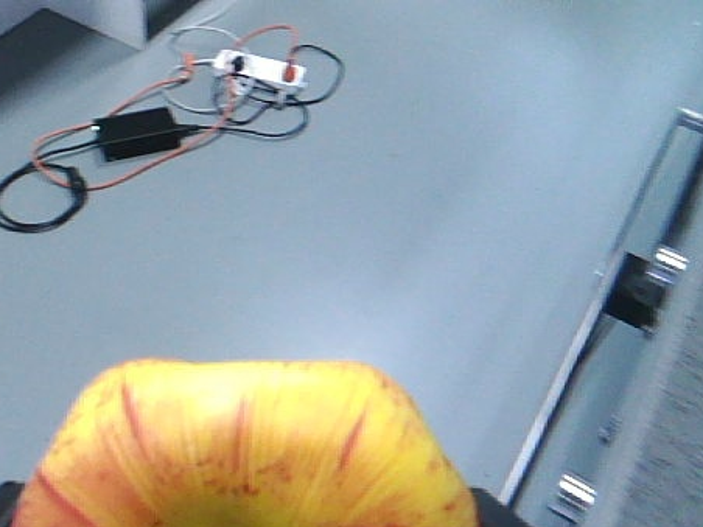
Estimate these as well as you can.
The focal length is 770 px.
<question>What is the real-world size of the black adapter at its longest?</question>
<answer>About 0.18 metres.</answer>
